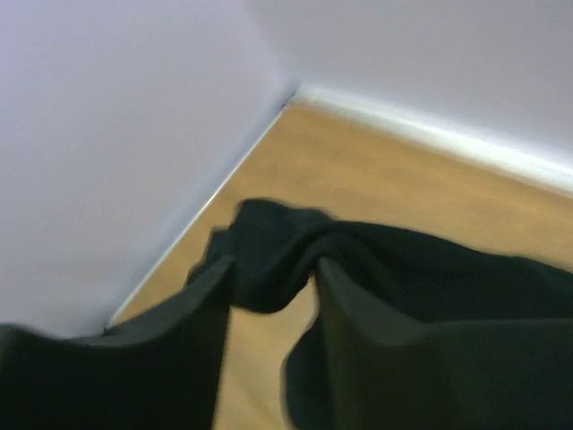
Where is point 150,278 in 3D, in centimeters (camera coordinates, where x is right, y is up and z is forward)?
(-28.0, -12.3, 71.9)

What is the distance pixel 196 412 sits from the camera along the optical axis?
84 millimetres

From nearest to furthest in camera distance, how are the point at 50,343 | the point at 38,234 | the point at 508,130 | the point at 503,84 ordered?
the point at 50,343, the point at 503,84, the point at 508,130, the point at 38,234

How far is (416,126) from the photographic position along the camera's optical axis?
626 mm

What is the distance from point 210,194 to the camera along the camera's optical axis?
0.769 metres

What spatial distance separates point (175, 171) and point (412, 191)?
17.87 inches

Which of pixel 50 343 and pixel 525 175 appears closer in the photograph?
pixel 50 343

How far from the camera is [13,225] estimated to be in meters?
0.554

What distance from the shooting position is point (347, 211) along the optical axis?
605 millimetres

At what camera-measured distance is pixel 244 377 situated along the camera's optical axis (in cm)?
53.6

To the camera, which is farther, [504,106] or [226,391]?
[226,391]

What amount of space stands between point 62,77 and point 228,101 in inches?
11.98

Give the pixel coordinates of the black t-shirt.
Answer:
[402,259]

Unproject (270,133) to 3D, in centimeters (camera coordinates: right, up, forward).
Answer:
(-3.9, 18.5, 78.5)

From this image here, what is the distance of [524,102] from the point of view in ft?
1.460

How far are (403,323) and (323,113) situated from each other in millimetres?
717

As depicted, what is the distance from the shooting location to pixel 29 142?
1.715ft

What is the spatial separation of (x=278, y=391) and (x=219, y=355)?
0.444 metres
